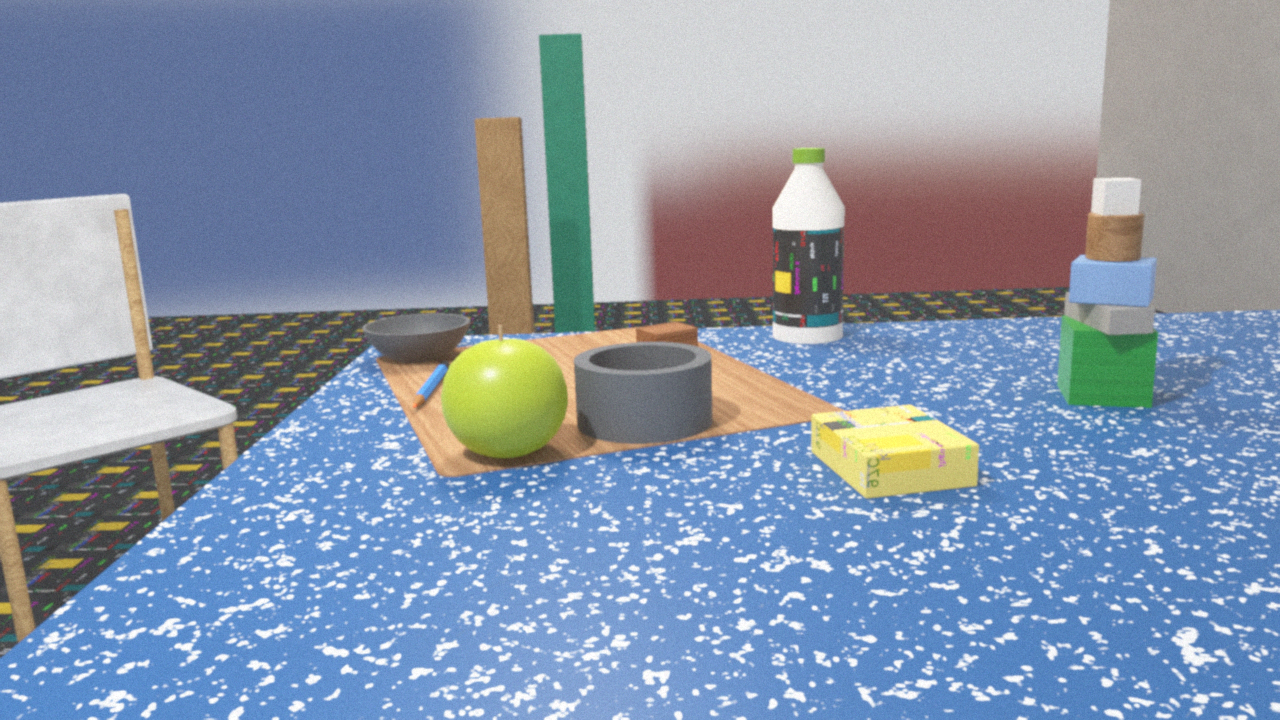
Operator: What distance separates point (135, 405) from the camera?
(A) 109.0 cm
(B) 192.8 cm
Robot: (B) 192.8 cm
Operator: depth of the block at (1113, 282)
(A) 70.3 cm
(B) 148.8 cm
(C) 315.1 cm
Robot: (A) 70.3 cm
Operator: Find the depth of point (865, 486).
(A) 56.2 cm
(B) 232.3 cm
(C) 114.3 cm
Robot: (A) 56.2 cm
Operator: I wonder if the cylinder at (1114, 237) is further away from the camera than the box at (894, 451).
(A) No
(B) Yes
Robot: (B) Yes
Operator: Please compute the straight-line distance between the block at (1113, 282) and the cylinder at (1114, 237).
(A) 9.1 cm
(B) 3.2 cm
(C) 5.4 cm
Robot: (B) 3.2 cm
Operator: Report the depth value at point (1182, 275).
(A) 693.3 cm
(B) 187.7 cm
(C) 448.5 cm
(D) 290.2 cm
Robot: (C) 448.5 cm
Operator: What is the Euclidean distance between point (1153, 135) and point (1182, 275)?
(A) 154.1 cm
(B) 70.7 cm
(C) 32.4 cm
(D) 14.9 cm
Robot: (B) 70.7 cm
